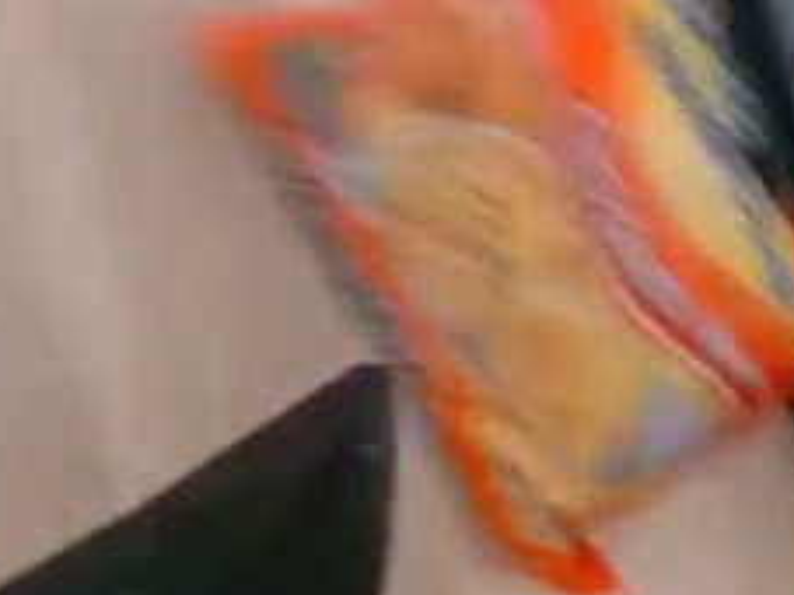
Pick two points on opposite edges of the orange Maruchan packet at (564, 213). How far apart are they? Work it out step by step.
Physical span ≈ 9.5 cm
Edges: (378, 327), (751, 99)
Apparent span = sqrt((751 - 378)^2 + (327 - 99)^2) = 437 px
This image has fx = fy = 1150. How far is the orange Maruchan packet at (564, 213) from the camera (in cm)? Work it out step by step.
Depth = focal length * physical span / apparent span = 1150 * 9.5 / 437 = 25.0 cm
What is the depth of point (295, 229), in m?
0.245
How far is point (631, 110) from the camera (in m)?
0.236
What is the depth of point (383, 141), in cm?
23.6
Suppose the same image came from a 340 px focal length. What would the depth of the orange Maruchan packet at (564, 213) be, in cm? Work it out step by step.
Depth = focal length * physical span / apparent span = 340 * 9.5 / 437 = 7.4 cm
